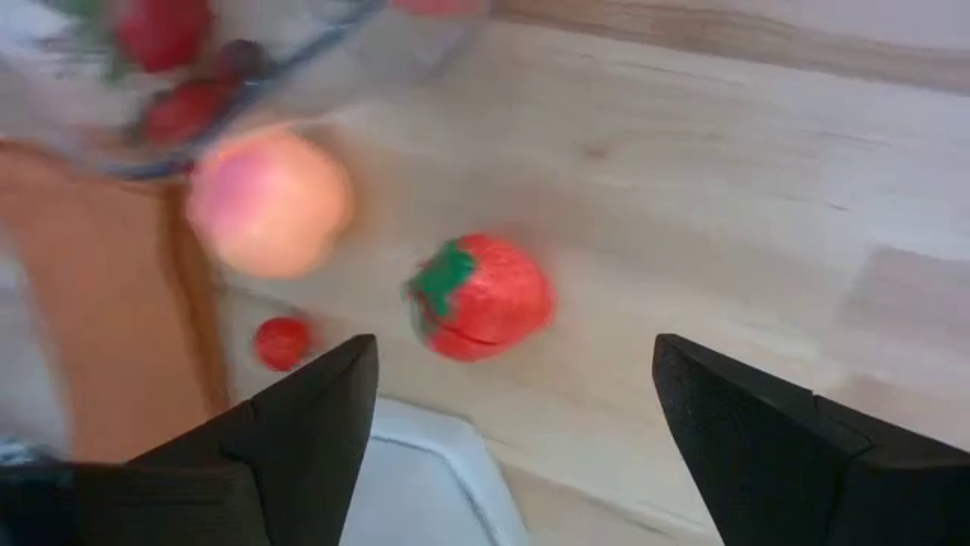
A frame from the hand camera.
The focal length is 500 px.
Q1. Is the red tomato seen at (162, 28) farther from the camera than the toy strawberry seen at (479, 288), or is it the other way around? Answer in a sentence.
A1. From the camera's viewpoint, the farther of the red tomato seen at (162, 28) and the toy strawberry seen at (479, 288) is the red tomato.

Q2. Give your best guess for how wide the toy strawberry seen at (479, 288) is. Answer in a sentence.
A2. The toy strawberry seen at (479, 288) has a width of 4.4 cm.

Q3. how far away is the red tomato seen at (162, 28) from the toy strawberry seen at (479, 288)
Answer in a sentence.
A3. The distance of the toy strawberry seen at (479, 288) from the red tomato seen at (162, 28) is about 15.1 cm.

